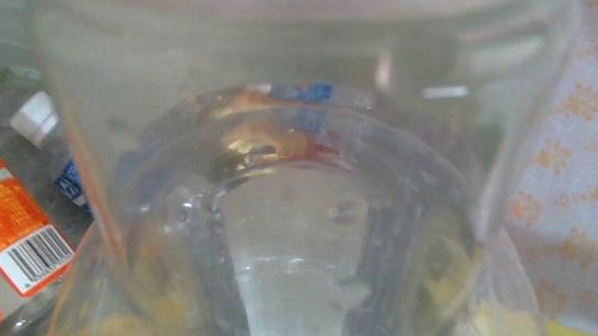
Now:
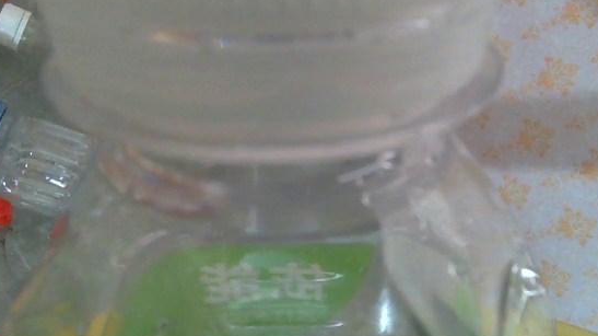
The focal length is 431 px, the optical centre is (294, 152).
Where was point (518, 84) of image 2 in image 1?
out of view
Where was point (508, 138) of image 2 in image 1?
out of view
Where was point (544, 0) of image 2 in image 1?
out of view
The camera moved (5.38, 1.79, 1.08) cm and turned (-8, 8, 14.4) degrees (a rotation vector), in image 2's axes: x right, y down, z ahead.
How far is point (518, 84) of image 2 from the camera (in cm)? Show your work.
Match in image 1: out of view, so can't triangulate
Estimated depth ≈ 63.7 cm
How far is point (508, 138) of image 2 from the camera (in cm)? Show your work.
Match in image 1: out of view, so can't triangulate
Estimated depth ≈ 65.9 cm
